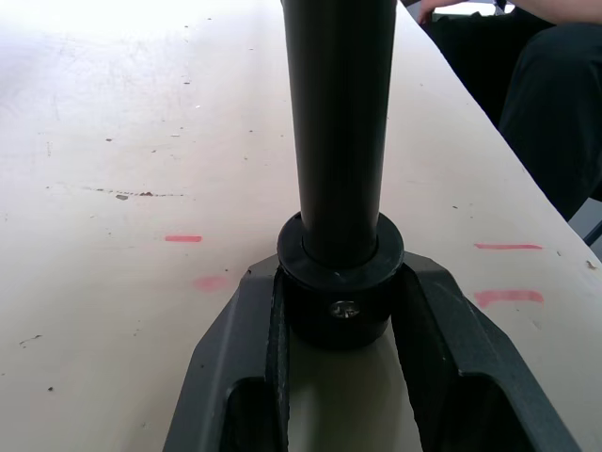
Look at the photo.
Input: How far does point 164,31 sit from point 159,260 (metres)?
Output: About 0.193 metres.
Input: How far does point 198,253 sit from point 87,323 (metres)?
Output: About 0.035 metres.
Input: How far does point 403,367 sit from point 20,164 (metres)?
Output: About 0.157 metres.
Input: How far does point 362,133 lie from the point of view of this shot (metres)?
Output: Its depth is about 0.063 metres.
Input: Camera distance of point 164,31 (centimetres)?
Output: Looks like 24.1 centimetres.
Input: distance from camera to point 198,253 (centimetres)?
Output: Maybe 11.6 centimetres.
